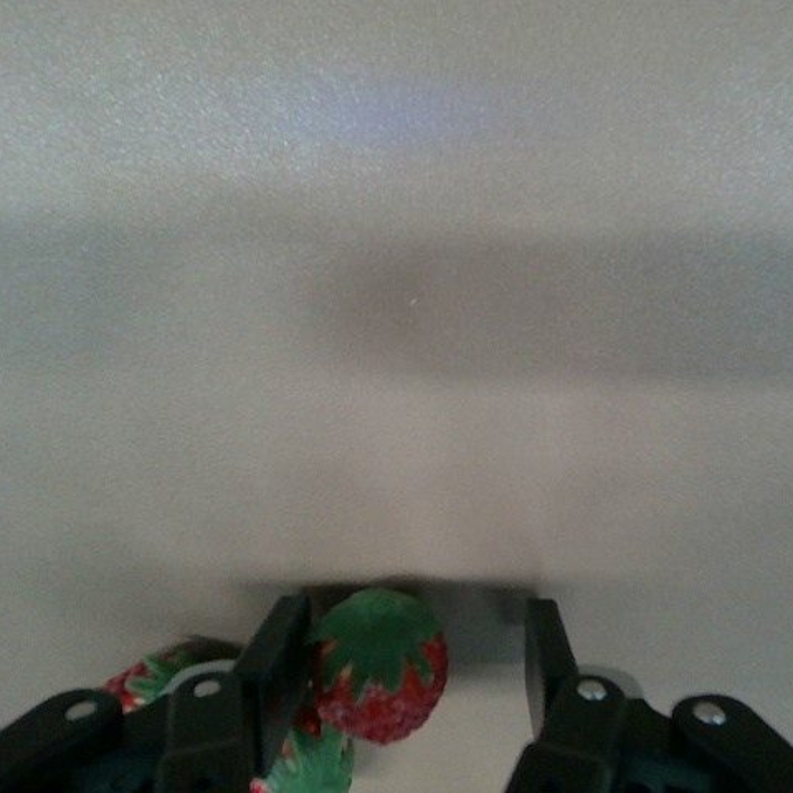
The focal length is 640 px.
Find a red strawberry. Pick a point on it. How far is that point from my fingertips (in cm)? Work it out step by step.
Where the fingertips would meet: at (421, 631), depth ≈ 16.4 cm
Red strawberry: at (380, 660), depth ≈ 13.6 cm
Ahead = object depth - fingertip depth = 13.6 - 16.4 = -2.8 cm
Right of the fingertips ≈ -0.7 cm
Down from the fingertips ≈ -0.4 cm
Straight-line distance = √(ahead² + right² + down²) = √((-2.8)² + (-0.7)² + (-0.4)²) = 2.9 cm
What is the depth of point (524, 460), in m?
0.144
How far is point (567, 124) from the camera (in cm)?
12.5
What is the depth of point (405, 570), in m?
0.152
